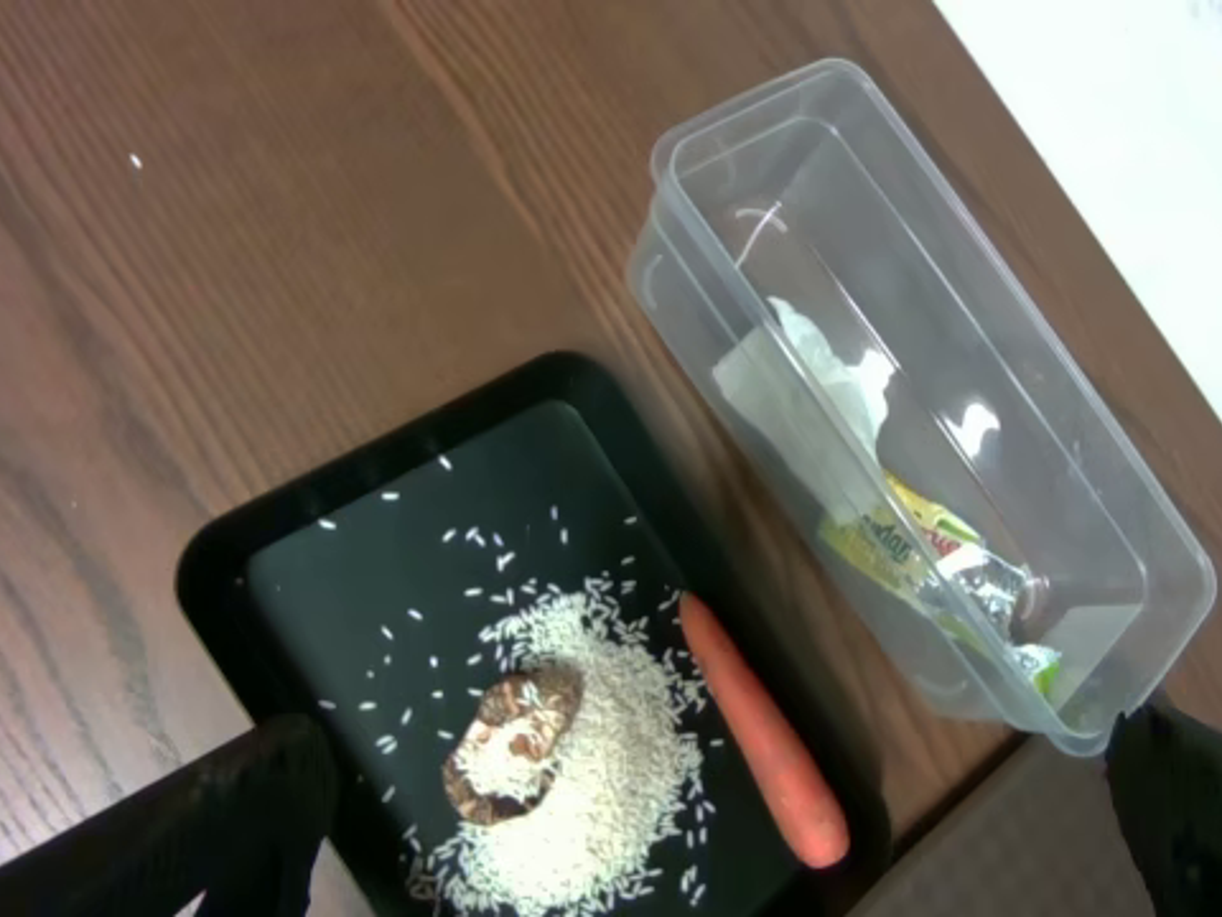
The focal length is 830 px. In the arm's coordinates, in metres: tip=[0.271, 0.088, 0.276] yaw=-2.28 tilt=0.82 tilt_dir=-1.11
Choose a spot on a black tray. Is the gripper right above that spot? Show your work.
Black tray: at (296, 587)
Spot straight below the gripper: (453, 711)
Gap right in the picture ≈ -0.068 m
Gap up in the picture ≈ 0.048 m
Picture right, in the arm's axes = (cos(yaw), sin(yaw)) = (cos(-2.28), sin(-2.28)) = (-0.651, -0.759)
Picture up, in the arm's axes = (-sin(yaw), cos(yaw)) = (0.759, -0.651)
Move = gap right * picture right + gap up * picture up = -0.068 * (-0.651, -0.759) + 0.048 * (0.759, -0.651) = (0.081, 0.020) m
Target = tip + move = (0.271, 0.088) + (0.081, 0.020) = (0.352, 0.108) m
Length of the move = sqrt(0.081^2 + 0.020^2) = 0.083 m
Lined up (within 0.02 m)? 0.083 >= 0.02, so no
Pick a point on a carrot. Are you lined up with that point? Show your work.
Carrot: at (805, 811)
Spot straight below the gripper: (453, 711)
Gap right in the picture ≈ 0.151 m
Gap up in the picture ≈ -0.041 m
Picture right, in the arm's axes = (cos(yaw), sin(yaw)) = (cos(-2.28), sin(-2.28)) = (-0.651, -0.759)
Picture up, in the arm's axes = (-sin(yaw), cos(yaw)) = (0.759, -0.651)
Move = gap right * picture right + gap up * picture up = 0.151 * (-0.651, -0.759) + (-0.041) * (0.759, -0.651) = (-0.129, -0.088) m
Target = tip + move = (0.271, 0.088) + (-0.129, -0.088) = (0.142, 0.000) m
Length of the move = sqrt((-0.129)^2 + (-0.088)^2) = 0.156 m
Lined up (within 0.02 m)? 0.156 >= 0.02, so no
